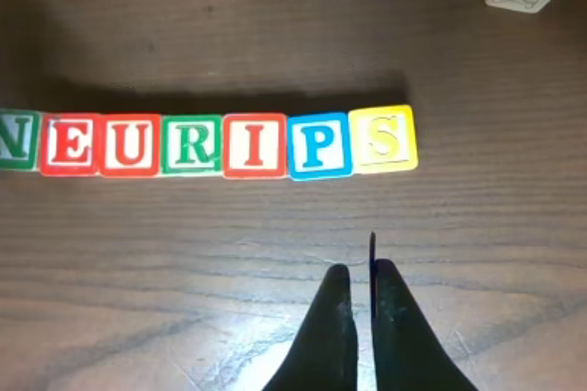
Query: The yellow-faced cube at (382, 123) — how wide is it in reality?
Result: approx. 3.0 centimeters
Query: Along the viewing direction, how far away is the blue-edged cube at (318, 134)?
Result: approx. 23.0 centimeters
Query: Wider than 4 centimeters? I mean the blue-edged cube at (318, 134).
Result: nope
